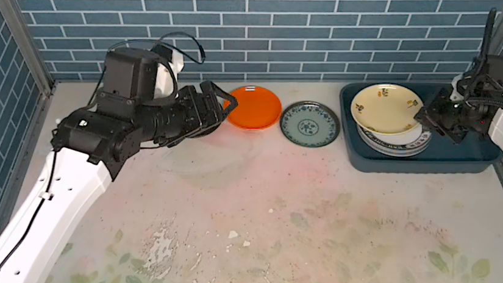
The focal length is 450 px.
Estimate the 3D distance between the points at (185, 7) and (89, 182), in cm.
69.9
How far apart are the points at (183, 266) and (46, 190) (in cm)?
49.5
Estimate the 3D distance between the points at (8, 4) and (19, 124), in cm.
30.1
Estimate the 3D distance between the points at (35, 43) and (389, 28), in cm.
92.1
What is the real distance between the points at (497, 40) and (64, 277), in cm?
116.4
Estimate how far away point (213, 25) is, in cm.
114.2
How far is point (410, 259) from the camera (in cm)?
92.0
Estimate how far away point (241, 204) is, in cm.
100.8
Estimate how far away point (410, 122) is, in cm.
95.9
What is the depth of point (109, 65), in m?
0.56
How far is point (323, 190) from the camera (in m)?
1.03
